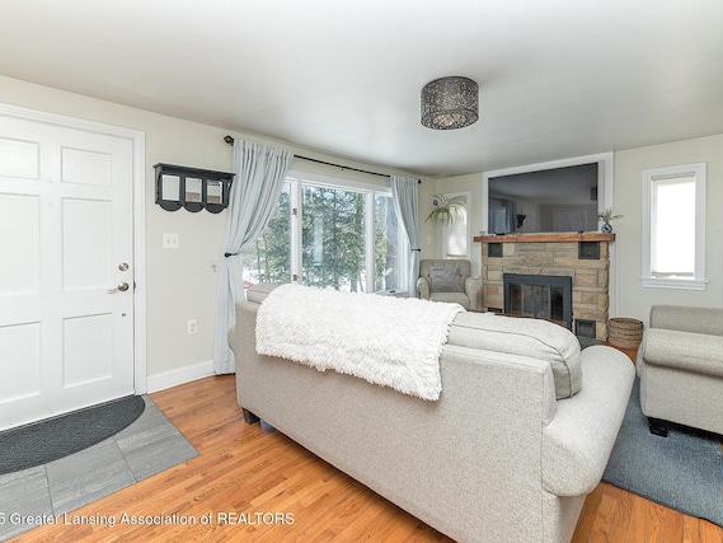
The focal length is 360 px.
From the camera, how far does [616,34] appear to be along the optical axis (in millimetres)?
1798

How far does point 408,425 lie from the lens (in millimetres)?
1358

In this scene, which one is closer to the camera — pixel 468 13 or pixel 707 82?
pixel 468 13

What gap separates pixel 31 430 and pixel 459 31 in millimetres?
3484

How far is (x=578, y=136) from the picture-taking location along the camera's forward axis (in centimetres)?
349

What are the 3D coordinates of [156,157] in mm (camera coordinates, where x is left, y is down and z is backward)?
(1650, -926, -2982)

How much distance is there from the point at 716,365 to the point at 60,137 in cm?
422

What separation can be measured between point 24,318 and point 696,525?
383cm

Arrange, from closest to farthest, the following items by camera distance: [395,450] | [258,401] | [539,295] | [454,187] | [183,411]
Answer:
[395,450]
[258,401]
[183,411]
[539,295]
[454,187]

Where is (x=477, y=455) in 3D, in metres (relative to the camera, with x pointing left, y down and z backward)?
(-0.38, 0.61, -1.17)

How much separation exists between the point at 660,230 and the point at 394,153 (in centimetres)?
306

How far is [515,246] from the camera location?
4740 millimetres

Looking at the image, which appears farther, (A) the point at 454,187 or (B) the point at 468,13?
(A) the point at 454,187

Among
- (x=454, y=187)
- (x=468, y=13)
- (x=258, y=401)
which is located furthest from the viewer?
(x=454, y=187)

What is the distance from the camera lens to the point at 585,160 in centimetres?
420

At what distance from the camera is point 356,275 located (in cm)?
462

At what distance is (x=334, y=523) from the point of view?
4.99 feet

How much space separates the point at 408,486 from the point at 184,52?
2458 millimetres

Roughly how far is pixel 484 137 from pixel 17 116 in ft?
12.0

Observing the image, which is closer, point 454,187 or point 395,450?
point 395,450

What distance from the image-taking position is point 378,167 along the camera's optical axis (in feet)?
15.7

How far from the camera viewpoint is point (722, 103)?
103 inches

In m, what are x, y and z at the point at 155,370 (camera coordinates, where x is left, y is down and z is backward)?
(1.69, 0.82, -3.03)
